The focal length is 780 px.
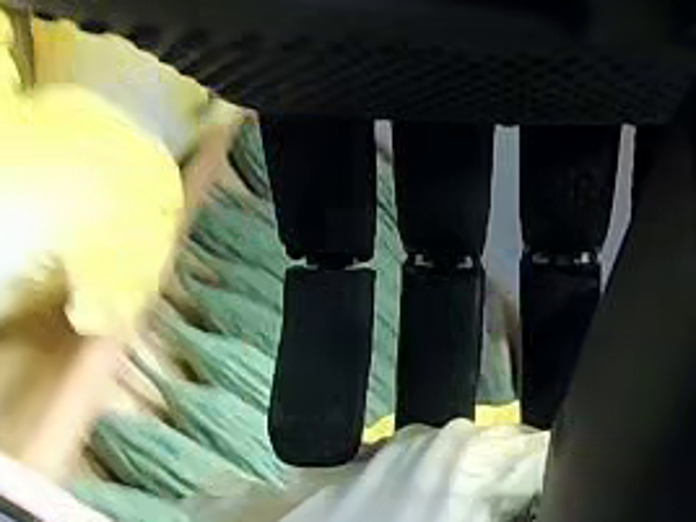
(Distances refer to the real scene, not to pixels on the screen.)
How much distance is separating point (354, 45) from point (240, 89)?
2.2 centimetres

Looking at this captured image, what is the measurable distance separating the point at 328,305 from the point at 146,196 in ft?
0.984

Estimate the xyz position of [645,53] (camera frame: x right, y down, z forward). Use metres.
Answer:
(0.025, -0.018, 0.064)

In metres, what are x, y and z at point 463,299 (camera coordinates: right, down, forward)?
(0.022, 0.007, 0.153)

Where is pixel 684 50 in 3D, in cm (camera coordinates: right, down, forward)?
(2.7, -1.7, 6.0)

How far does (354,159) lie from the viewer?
142mm

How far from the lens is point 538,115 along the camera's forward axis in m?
0.091

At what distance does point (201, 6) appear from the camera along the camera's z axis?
0.067m

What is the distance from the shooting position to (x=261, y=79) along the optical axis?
0.091m

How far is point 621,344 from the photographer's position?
57 millimetres

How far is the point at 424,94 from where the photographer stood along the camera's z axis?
91 mm

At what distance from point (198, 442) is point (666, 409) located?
410 millimetres

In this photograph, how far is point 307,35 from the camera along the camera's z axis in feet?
0.235

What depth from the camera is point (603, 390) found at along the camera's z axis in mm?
60

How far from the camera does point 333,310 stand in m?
0.150
